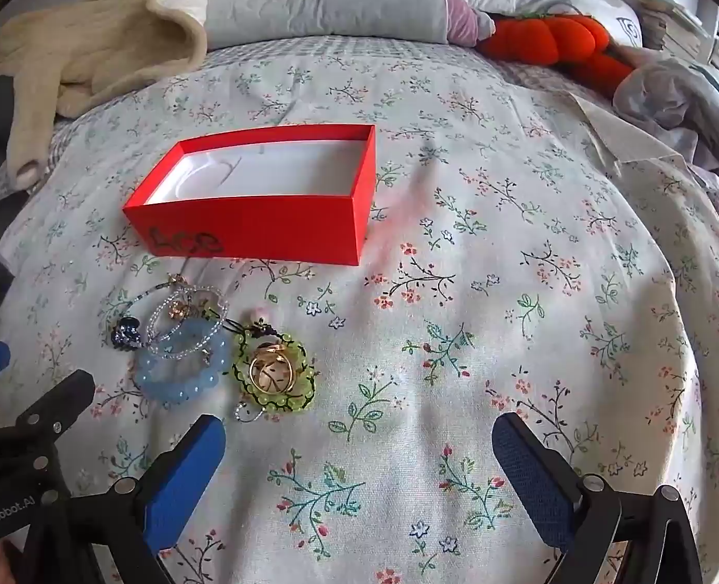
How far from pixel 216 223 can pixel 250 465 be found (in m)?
0.148

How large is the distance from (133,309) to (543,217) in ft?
1.160

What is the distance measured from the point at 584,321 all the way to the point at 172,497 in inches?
9.92

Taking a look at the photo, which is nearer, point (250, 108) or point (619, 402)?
point (619, 402)

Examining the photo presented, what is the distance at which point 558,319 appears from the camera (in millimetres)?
191

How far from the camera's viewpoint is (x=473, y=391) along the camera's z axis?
16.7cm

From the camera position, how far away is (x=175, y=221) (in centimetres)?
19.5

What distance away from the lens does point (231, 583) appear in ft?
0.321

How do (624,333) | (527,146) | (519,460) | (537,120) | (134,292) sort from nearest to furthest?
(519,460)
(624,333)
(134,292)
(527,146)
(537,120)

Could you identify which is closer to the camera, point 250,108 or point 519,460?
point 519,460

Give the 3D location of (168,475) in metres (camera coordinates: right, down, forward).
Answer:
(-0.051, 0.047, 0.063)

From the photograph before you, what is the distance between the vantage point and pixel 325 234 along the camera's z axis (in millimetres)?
191

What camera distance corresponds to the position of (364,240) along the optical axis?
22.2 centimetres

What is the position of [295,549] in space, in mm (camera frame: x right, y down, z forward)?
(-31, 121, 113)

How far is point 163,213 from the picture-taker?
18.9cm

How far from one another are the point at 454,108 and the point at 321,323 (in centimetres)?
36.4

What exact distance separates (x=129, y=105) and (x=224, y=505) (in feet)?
2.154

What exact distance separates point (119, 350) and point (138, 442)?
0.075 meters

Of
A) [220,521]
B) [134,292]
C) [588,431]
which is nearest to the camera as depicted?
[220,521]

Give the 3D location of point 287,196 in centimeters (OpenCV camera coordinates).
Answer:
(-3.9, -5.3, 16.8)

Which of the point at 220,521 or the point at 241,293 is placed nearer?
the point at 220,521

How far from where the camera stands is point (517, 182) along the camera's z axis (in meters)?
0.274

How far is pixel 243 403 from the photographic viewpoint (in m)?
0.160
